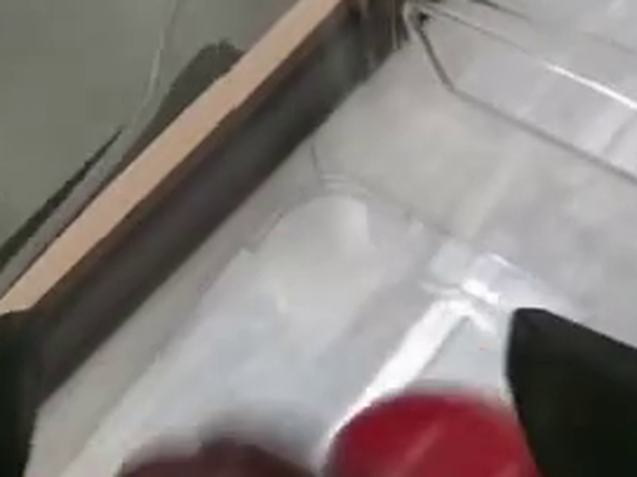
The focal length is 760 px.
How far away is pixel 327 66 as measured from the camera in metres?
0.286

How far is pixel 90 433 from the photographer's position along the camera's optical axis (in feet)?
0.812

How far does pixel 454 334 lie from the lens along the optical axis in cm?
25.1

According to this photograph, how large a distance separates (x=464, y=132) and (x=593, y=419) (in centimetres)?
19.6

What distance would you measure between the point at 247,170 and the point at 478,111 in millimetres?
85

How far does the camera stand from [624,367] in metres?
0.090

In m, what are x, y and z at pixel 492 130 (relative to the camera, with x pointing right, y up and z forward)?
(0.059, 0.038, 0.277)

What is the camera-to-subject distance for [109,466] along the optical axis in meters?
0.243

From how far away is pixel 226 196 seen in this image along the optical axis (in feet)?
0.902

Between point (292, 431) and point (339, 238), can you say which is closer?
point (292, 431)

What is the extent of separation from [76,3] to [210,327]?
1.299 meters

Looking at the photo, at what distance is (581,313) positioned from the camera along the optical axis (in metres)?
0.251

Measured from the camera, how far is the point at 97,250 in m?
0.260

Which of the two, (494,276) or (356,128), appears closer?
(494,276)

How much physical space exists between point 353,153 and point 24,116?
117.3 centimetres

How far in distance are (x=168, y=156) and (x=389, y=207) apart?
0.081m

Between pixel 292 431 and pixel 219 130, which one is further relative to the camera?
pixel 219 130

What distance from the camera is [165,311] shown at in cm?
26.2

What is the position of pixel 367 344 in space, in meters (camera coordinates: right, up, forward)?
(0.015, -0.034, 0.253)

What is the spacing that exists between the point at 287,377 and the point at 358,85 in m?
0.112

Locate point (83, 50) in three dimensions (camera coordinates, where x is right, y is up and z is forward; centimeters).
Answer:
(-43.2, 34.6, 134.2)
